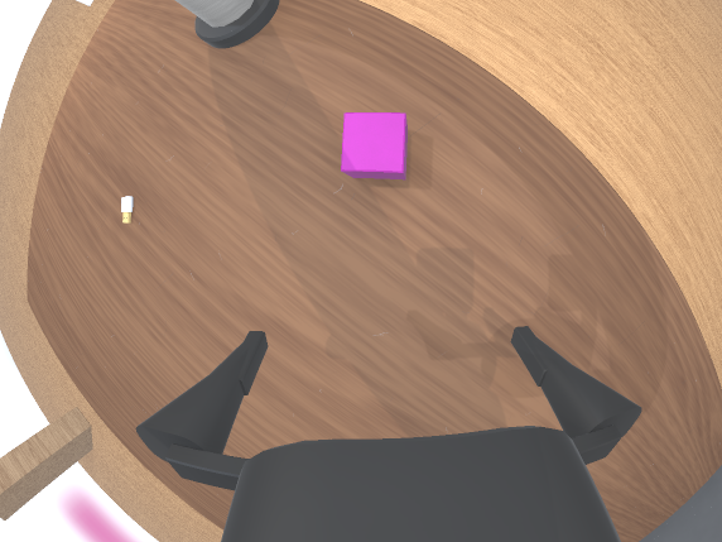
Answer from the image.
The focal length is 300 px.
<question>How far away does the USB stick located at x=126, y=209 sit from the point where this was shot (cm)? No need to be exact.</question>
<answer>approximately 26 centimeters</answer>
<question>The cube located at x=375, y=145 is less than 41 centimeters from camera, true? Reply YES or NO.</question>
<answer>YES</answer>
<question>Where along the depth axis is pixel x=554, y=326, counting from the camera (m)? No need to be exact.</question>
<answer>approximately 0.21 meters</answer>
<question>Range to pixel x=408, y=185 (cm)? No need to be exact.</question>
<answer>approximately 22 centimeters</answer>
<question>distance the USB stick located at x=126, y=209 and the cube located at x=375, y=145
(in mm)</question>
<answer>approximately 284 millimeters</answer>
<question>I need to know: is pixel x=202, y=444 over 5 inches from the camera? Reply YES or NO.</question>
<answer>NO</answer>
